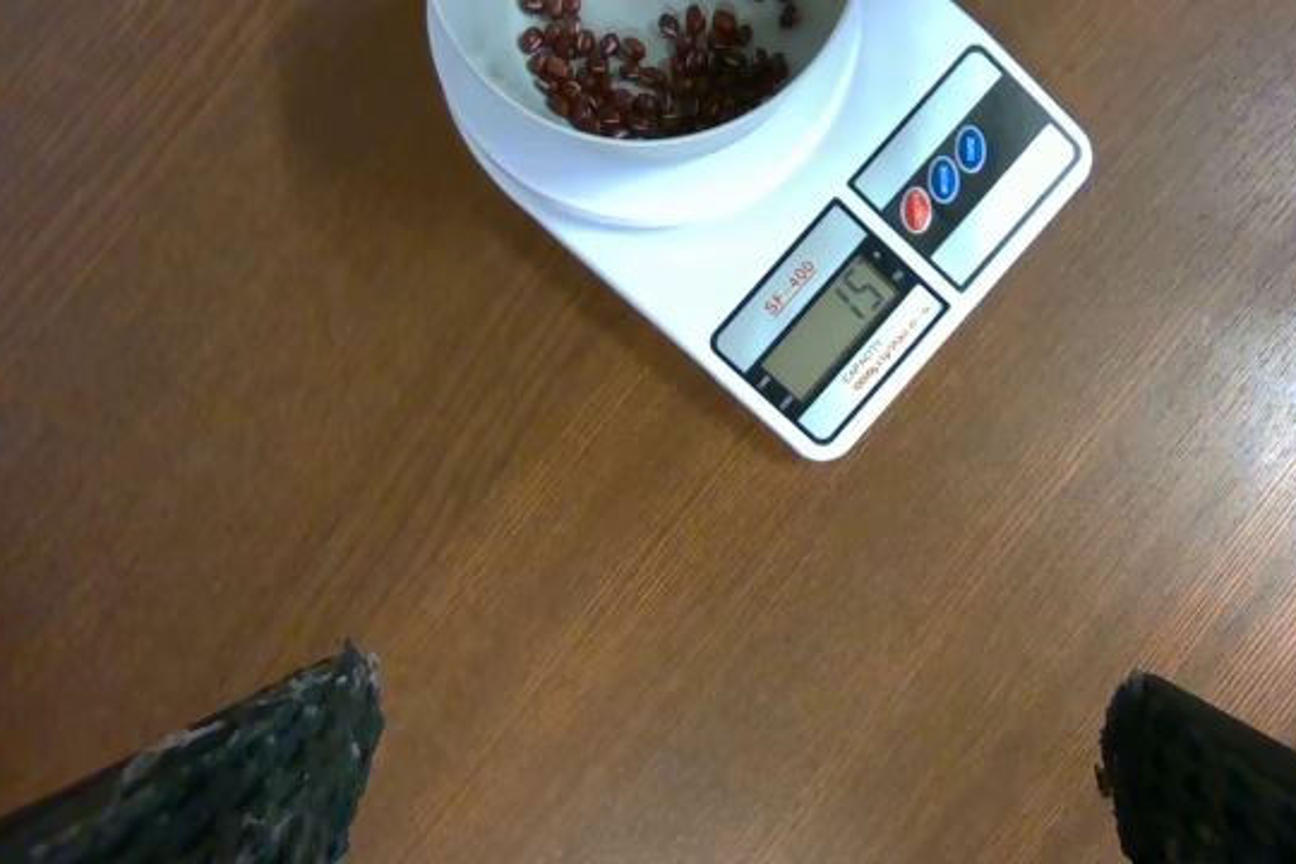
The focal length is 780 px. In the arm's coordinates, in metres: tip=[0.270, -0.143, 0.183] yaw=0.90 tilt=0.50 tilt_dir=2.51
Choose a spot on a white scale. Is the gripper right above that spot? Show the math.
White scale: pixel (841, 231)
Where the gripper would land: (763, 547)
Error right in the picture ≈ 0.026 m
Error up in the picture ≈ 0.112 m
Picture right, in the arm's axes = (cos(yaw), sin(yaw)) = (cos(0.90), sin(0.90)) = (0.622, 0.783)
Picture up, in the arm's axes = (-sin(yaw), cos(yaw)) = (-0.783, 0.622)
Move = error right × picture right + error up × picture up = 0.026 × (0.622, 0.783) + 0.112 × (-0.783, 0.622) = (-0.072, 0.090) m
Target = tip + move = (0.270, -0.143) + (-0.072, 0.090) = (0.198, -0.053) m
Distance to move = √((-0.072)² + 0.090²) = 0.115 m
Lined up (within 0.02 m)? 0.115 ≥ 0.02, so no
